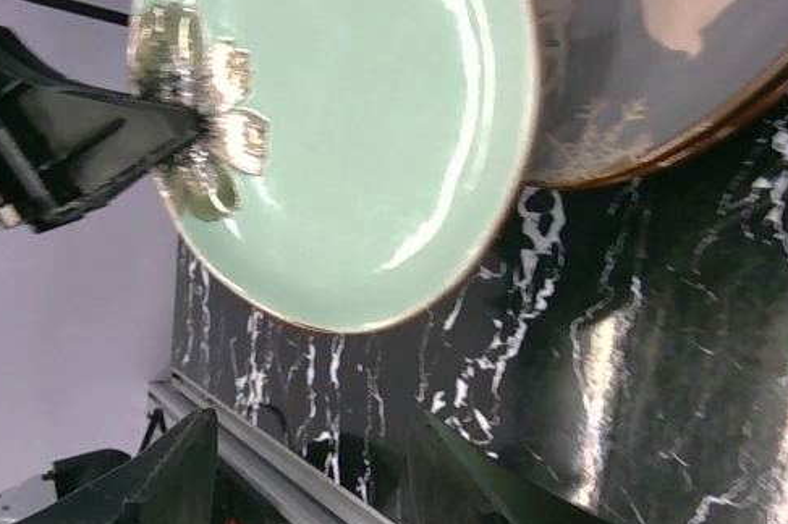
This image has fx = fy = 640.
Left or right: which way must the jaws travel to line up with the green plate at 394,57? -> Right
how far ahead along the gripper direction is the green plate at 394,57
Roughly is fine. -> 144 mm
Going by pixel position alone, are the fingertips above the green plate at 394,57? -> No
